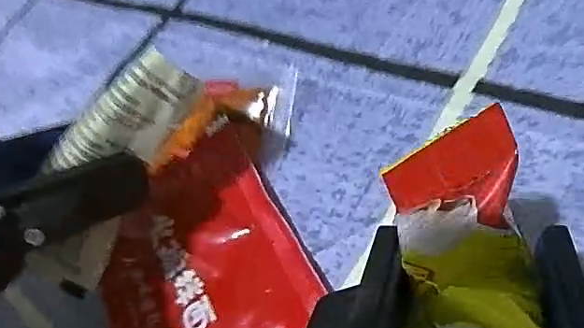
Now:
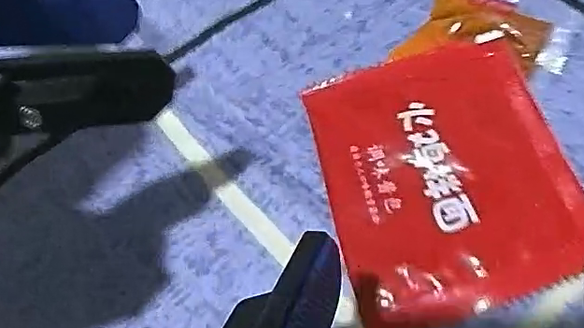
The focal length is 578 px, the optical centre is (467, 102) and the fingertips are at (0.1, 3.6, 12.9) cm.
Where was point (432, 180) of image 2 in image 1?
[181, 288]
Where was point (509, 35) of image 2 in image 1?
[235, 117]
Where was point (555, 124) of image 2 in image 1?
[287, 195]
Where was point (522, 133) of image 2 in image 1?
[248, 218]
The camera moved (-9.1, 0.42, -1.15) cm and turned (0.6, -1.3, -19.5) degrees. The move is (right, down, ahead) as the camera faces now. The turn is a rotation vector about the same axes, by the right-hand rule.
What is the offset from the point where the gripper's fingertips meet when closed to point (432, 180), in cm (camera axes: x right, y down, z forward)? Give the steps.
In image 1: (181, 288)
Lens distortion: too large to triangulate
Depth by eye ≈ 17.1 cm
Right of the camera = (x - centre x) * depth / focal length = (432 - 467) * 17.1 / 578 = -1.0 cm
Down from the camera = (y - centre y) * depth / focal length = (180 - 102) * 17.1 / 578 = 2.3 cm
From the fingertips = (right, down, depth) - fingertips = (-1.0, 2.3, 17.1) - (0.1, 3.6, 12.9) = (-1.1, -1.3, 4.2) cm
Between the fingers? no
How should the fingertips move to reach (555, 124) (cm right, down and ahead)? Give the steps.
In image 1: (287, 195)
Lens distortion: small
With the camera's turn undone = (287, 195) rotated by (-0.6, 1.3, 19.5) degrees = (279, 138)
Disparity in x = 279 - 555 = -276 px
Pixels from centre = 279 - 467 = -188 px
Depth = (focal length * move right - pixels from centre * move ahead) / disparity = (578 * (-9.1) - (-188) * (-1.15)) / (-276) = (-5259.8 - 216.2) / (-276) = -5476 / (-276) = 19.8 cm
Right of the camera = (x - centre x) * depth / focal length = (555 - 467) * 19.8 / 578 = 3.0 cm
Down from the camera = (y - centre y) * depth / focal length = (124 - 102) * 19.8 / 578 = 0.8 cm
From the fingertips = (right, down, depth) - fingertips = (3.0, 0.8, 19.8) - (0.1, 3.6, 12.9) = (2.9, -2.8, 6.9) cm
Between the fingers? no
